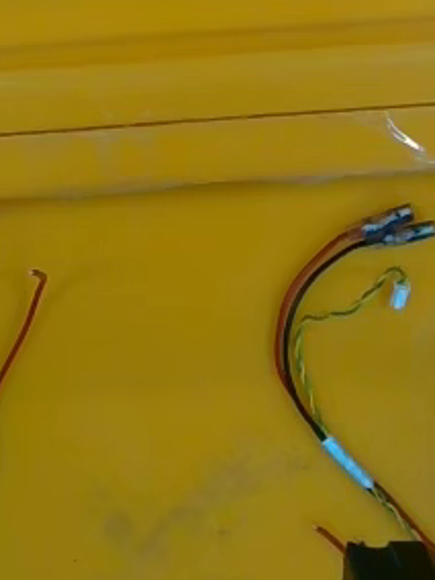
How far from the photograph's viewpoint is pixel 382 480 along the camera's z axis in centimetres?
29.7

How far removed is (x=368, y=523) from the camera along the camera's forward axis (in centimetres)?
30.2

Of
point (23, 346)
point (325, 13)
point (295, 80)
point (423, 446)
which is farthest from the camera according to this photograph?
point (423, 446)

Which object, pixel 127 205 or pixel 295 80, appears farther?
pixel 127 205

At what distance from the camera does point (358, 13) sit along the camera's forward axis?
245 millimetres

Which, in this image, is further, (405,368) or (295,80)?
(405,368)

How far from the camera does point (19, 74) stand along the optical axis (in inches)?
7.28

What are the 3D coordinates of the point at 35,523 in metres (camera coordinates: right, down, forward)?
(-0.064, 0.081, 0.294)

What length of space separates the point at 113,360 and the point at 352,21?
0.135 m

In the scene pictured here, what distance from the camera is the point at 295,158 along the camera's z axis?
194mm

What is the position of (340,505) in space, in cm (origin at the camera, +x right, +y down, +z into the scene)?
(4.2, 7.4, 29.9)

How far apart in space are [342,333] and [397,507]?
68 mm

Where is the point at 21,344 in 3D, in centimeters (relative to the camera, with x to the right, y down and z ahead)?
(-6.6, 1.8, 27.2)

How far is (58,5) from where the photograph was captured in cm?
23.9

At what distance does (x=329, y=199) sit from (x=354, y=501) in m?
0.109

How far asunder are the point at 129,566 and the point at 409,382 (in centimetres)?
11.8

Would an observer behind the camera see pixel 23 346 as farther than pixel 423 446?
No

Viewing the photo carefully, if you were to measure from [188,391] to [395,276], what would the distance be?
7.9cm

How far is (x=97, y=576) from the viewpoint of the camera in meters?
0.302

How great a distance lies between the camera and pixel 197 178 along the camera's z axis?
0.195 metres

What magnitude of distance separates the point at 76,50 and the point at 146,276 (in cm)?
7.7

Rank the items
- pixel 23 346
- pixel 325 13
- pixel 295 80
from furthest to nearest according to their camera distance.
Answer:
pixel 23 346 > pixel 325 13 > pixel 295 80

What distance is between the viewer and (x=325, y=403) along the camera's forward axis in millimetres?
286
